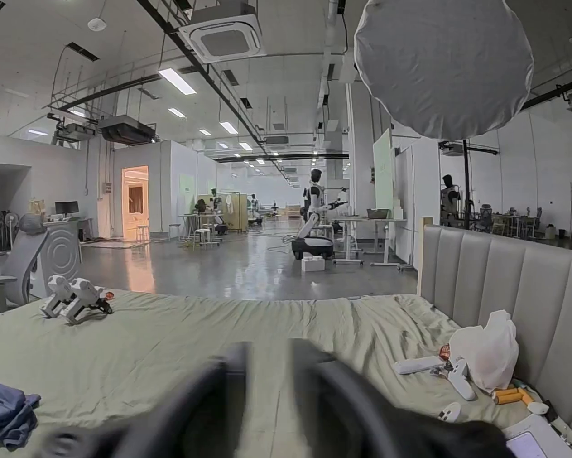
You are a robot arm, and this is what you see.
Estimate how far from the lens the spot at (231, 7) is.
247.0 cm.
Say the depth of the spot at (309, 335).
84.5 cm.
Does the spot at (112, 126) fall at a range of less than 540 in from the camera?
Yes.
